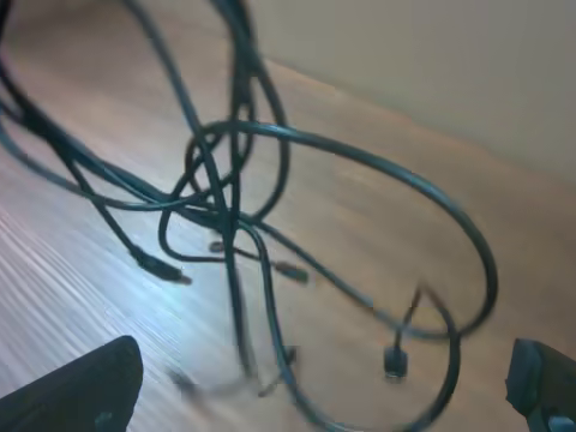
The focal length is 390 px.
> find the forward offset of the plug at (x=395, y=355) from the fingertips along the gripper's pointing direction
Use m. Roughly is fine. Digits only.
0.24
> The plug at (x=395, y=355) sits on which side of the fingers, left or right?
right
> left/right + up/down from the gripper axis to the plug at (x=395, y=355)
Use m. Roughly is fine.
right 0.07, down 0.24
